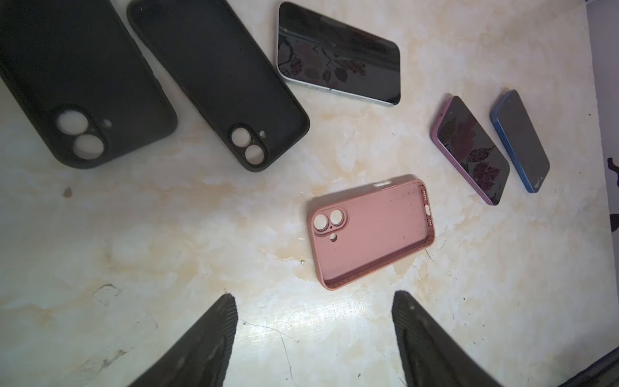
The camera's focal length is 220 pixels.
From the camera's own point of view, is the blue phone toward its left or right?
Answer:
Right.
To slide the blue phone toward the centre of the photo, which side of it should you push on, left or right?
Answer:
Right.
